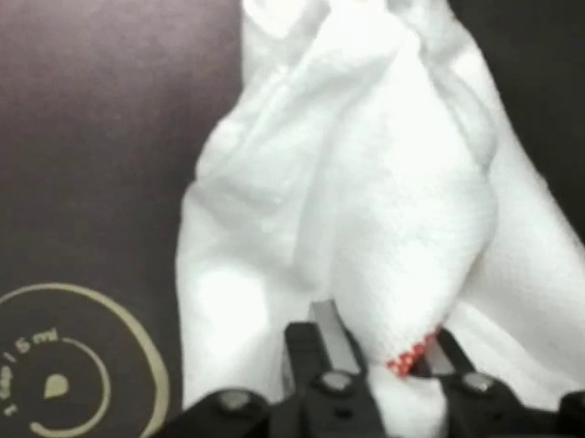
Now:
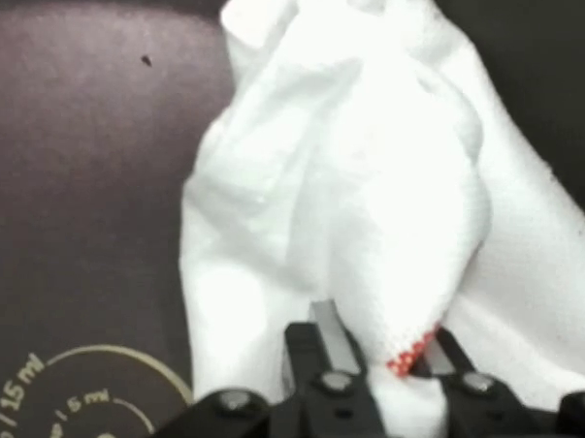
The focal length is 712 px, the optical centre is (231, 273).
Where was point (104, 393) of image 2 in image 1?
[53, 333]
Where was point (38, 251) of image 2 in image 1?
out of view
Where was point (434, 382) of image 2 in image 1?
moved
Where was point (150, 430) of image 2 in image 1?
[102, 369]
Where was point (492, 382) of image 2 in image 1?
moved
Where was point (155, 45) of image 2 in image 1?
out of view
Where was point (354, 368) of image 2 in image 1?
moved
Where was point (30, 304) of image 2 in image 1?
out of view
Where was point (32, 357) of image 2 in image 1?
out of view
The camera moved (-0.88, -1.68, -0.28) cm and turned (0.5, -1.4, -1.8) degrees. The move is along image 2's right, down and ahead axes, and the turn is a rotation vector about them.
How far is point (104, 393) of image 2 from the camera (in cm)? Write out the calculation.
Match in image 1: (53, 333)
Lens distortion: small
Without the rotation = (53, 333) rotated by (-0.5, 1.4, 1.8) degrees = (69, 334)
Parallax in y = 334 - 393 = -59 px
Pixels from centre = 334 - 273 = 61 px
Depth = (focal length · move down - pixels from centre · move ahead) / parallax = (712 · (-1.68) - 61 · (-0.28)) / (-59) = (-1196.16 - (-17.08)) / (-59) = -1179.08 / (-59) = 20.0 cm
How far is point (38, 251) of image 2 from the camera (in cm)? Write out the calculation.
Match in image 1: out of view, so can't triangulate
Estimated depth ≈ 19.0 cm
